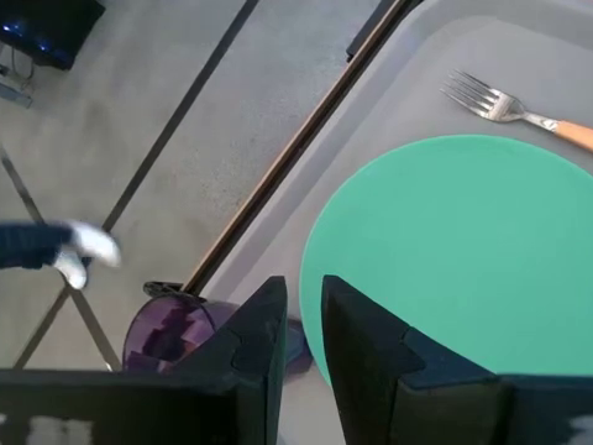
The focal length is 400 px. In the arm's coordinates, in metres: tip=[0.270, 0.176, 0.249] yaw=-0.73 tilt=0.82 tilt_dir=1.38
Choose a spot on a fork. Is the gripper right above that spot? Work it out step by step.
Fork: pixel (497, 105)
Going straight down, the gripper lands at: (432, 340)
Gap right in the picture ≈ 0.078 m
Gap up in the picture ≈ 0.185 m
Picture right, in the arm's axes = (cos(yaw), sin(yaw)) = (cos(-0.73), sin(-0.73)) = (0.745, -0.667)
Picture up, in the arm's axes = (-sin(yaw), cos(yaw)) = (0.667, 0.745)
Move = gap right × picture right + gap up × picture up = 0.078 × (0.745, -0.667) + 0.185 × (0.667, 0.745) = (0.182, 0.086) m
Goal = tip + move = (0.270, 0.176) + (0.182, 0.086) = (0.452, 0.262) m
Distance to move = √(0.182² + 0.086²) = 0.201 m
Lined up (within 0.02 m)? 0.201 ≥ 0.02, so no
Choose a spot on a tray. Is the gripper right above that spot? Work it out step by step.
Tray: pixel (562, 51)
Going straight down, the gripper lands at: (432, 340)
Gap right in the picture ≈ 0.129 m
Gap up in the picture ≈ 0.216 m
Picture right, in the arm's axes = (cos(yaw), sin(yaw)) = (cos(-0.73), sin(-0.73)) = (0.745, -0.667)
Picture up, in the arm's axes = (-sin(yaw), cos(yaw)) = (0.667, 0.745)
Move = gap right × picture right + gap up × picture up = 0.129 × (0.745, -0.667) + 0.216 × (0.667, 0.745) = (0.240, 0.075) m
Goal = tip + move = (0.270, 0.176) + (0.240, 0.075) = (0.510, 0.251) m
Distance to move = √(0.240² + 0.075²) = 0.251 m
Lined up (within 0.02 m)? 0.251 ≥ 0.02, so no
